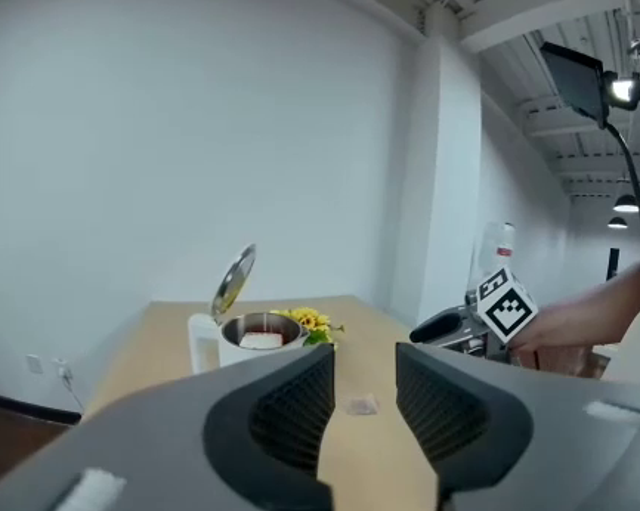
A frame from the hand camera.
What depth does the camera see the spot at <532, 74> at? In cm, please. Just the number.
119.9
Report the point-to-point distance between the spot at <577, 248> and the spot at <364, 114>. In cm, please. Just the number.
541.6
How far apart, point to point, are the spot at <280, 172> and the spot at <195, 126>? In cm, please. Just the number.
43.3
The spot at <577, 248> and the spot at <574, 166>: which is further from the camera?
spot at <577, 248>
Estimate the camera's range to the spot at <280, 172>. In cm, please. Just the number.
103.2
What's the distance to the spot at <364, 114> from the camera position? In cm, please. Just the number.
111.7
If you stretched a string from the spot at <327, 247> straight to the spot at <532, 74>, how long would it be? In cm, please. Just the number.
279.2
